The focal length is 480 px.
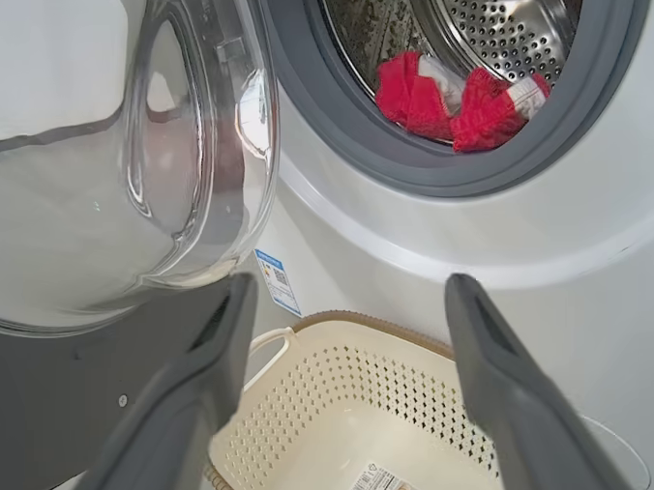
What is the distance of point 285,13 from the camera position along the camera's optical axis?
1.456ft

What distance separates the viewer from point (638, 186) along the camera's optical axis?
284mm

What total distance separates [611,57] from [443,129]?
203mm

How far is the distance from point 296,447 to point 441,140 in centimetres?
39.5

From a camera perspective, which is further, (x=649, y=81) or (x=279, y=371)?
(x=279, y=371)

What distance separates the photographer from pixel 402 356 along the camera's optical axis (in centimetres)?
53.7

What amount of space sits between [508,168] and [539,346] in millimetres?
157

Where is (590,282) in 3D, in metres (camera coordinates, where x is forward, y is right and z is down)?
(0.328, 0.184, 0.026)

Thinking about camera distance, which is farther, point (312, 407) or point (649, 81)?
point (312, 407)

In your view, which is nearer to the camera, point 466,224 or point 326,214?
point 466,224

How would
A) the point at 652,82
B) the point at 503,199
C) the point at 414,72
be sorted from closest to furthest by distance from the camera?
the point at 652,82 < the point at 503,199 < the point at 414,72

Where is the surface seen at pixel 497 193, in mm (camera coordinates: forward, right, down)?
(371, 136, -41)

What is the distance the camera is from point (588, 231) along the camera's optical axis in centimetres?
32.4

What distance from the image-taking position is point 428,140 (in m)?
0.455

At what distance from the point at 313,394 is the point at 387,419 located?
9.3 cm

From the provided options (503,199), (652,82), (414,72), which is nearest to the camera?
(652,82)

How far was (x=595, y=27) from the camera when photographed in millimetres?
250

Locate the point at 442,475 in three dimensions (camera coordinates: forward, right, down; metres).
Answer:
(0.518, 0.123, 0.244)

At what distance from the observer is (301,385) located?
0.580 meters

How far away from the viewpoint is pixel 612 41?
0.815ft

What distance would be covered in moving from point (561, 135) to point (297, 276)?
430mm

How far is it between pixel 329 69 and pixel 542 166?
24.9cm

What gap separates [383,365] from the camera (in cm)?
56.5
